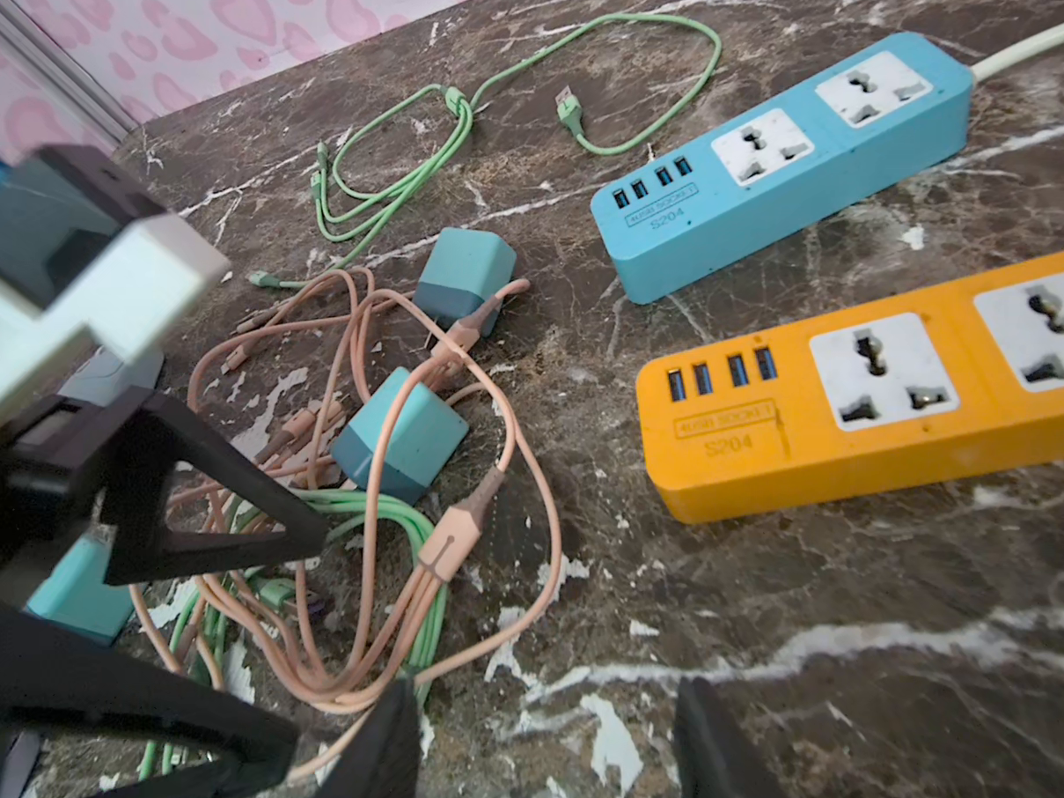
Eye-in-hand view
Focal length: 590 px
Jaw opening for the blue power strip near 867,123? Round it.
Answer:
6 cm
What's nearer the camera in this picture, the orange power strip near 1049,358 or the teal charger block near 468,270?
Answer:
the orange power strip
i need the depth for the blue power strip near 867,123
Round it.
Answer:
24 cm
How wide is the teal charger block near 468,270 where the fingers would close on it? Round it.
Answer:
5 cm
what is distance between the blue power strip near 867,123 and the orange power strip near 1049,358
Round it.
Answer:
11 cm
